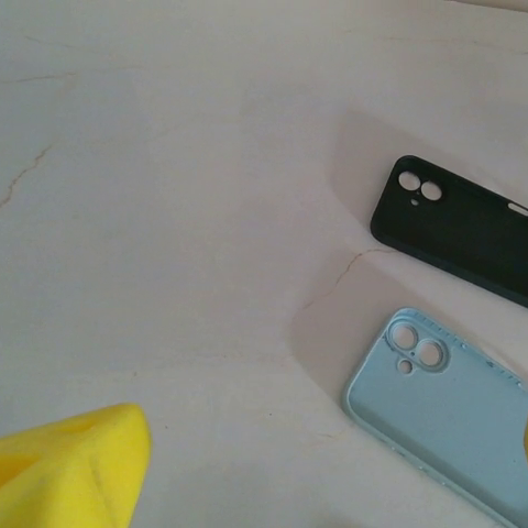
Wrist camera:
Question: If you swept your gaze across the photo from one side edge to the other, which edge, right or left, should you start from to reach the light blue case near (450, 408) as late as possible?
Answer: Left.

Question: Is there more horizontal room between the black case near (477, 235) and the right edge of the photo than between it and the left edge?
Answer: No.

